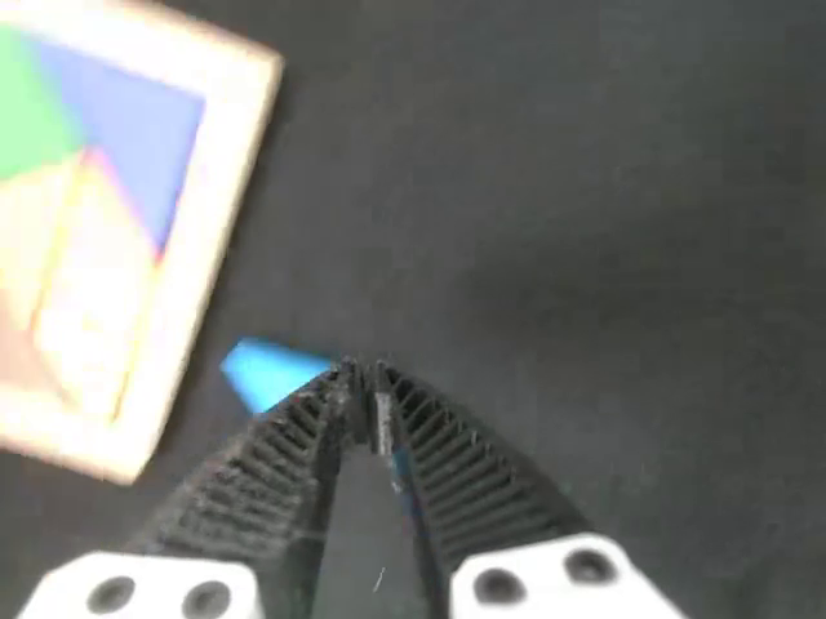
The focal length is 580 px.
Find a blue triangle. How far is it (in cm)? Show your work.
Position in the image: (138, 119)
Edge pixels: (95, 145), (178, 89)
Size in the image = √((178 − 95)² + (145 − 89)²) = 100 px
Actual size ≈ 2.6 cm
Distance from the camera = focal length × actual size / size in the image = 580 × 2.6 / 100 = 15.1 cm
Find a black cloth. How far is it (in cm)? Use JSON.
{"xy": [551, 205], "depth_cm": 16.1}
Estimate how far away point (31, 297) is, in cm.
16.2
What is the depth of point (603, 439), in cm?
17.6
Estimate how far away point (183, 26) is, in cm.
14.8
